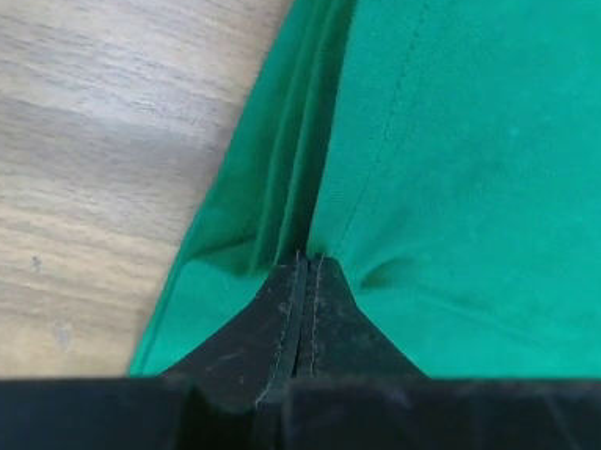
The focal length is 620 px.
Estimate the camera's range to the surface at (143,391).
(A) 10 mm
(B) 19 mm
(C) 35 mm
C

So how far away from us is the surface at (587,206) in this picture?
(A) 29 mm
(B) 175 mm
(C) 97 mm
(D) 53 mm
B

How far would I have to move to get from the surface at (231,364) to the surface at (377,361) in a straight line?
19 mm

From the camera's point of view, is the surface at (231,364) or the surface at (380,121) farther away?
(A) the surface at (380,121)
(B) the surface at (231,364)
A

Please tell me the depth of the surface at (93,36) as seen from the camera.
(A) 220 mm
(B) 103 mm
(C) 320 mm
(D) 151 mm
D

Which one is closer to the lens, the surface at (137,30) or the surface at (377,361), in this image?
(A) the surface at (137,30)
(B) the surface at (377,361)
B

